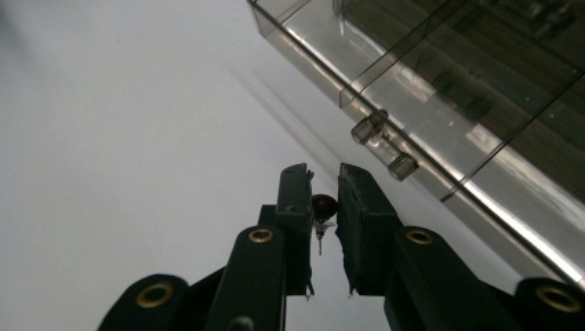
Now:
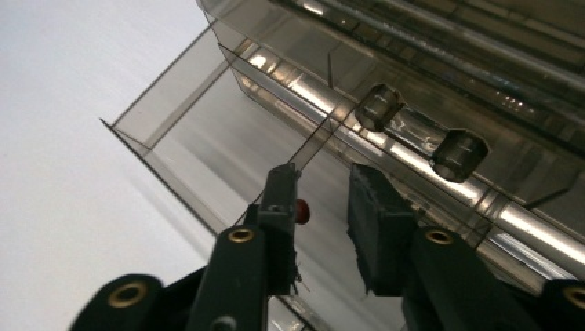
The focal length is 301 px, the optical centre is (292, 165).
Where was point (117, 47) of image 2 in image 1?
out of view
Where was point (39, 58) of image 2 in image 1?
out of view
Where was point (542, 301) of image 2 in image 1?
on the gripper
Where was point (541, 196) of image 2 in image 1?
on the gripper
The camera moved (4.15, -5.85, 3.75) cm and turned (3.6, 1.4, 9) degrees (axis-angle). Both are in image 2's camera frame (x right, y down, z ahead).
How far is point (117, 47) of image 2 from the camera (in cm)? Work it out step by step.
In image 1: out of view, so can't triangulate
Depth ≈ 24.4 cm
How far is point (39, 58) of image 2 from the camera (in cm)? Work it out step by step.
In image 1: out of view, so can't triangulate
Depth ≈ 25.5 cm
